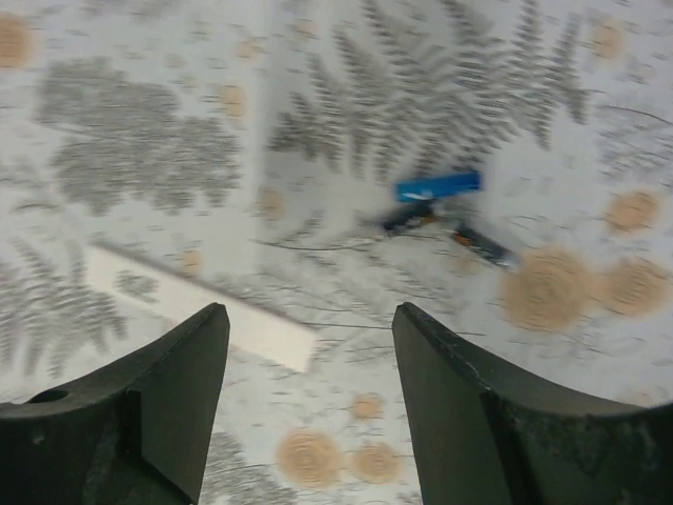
Measure the surface at 159,329 to the surface at 553,112, straight line.
a: 15.6 cm b: 65.1 cm c: 25.1 cm d: 40.4 cm
c
Measure the surface at 290,146 to the surface at 405,314, straight line.
a: 4.5 cm b: 25.4 cm c: 14.3 cm d: 8.1 cm
c
Measure the surface at 657,224 to the surface at 203,435, straight line.
a: 23.0 cm b: 12.1 cm c: 6.4 cm
a
